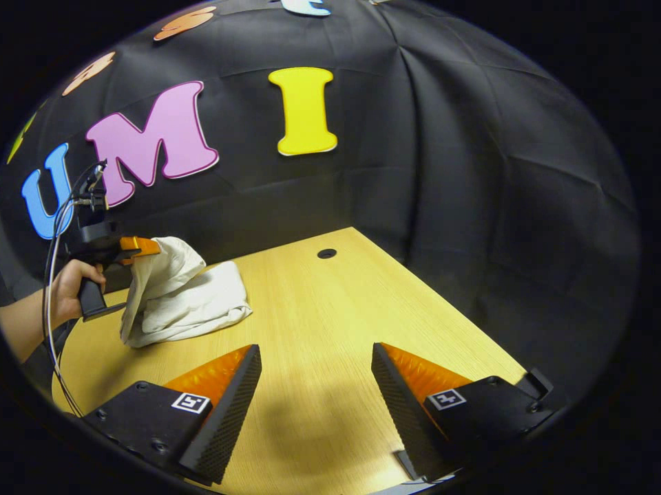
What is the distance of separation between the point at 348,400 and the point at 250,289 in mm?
373

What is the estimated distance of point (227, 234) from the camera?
1.966 ft

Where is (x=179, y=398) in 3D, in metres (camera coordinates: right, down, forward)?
(-0.061, 0.072, 0.054)

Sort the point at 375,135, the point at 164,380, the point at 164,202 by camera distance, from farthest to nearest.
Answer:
the point at 375,135
the point at 164,202
the point at 164,380

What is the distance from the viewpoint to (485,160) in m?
0.514

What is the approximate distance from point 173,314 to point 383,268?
1.584 ft

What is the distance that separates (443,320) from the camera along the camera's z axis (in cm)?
31.5

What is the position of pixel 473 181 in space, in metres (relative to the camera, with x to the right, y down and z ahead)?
(0.451, -0.234, 0.559)

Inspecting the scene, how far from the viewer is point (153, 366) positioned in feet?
0.862

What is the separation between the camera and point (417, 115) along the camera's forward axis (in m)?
0.583

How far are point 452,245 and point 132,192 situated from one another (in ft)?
3.225

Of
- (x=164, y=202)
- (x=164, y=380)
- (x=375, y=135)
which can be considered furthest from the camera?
(x=375, y=135)

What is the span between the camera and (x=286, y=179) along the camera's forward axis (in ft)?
1.877

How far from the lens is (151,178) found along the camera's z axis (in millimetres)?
397

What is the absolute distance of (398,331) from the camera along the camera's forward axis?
31.8 centimetres

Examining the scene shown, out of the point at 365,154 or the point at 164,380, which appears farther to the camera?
the point at 365,154

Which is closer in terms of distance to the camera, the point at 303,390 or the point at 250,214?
the point at 303,390

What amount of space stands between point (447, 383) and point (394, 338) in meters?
0.243

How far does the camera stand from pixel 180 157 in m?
0.412

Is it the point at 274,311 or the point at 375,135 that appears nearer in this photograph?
the point at 274,311

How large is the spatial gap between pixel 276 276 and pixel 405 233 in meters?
0.486

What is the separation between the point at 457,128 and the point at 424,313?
2.079ft

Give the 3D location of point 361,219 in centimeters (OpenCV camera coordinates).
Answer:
(10.9, -11.0, 75.5)
